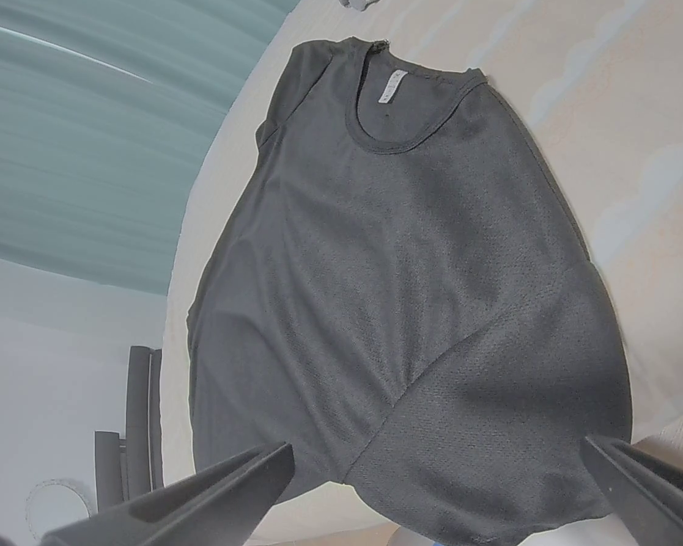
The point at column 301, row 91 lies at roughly 41.5 centimetres from the camera.
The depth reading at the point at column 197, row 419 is 48.9 centimetres.
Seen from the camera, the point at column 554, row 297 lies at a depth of 10.4 centimetres.
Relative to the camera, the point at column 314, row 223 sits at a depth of 28.5 centimetres.
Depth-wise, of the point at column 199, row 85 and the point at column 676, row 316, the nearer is the point at column 676, row 316.
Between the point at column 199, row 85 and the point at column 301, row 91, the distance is 141.4 centimetres.
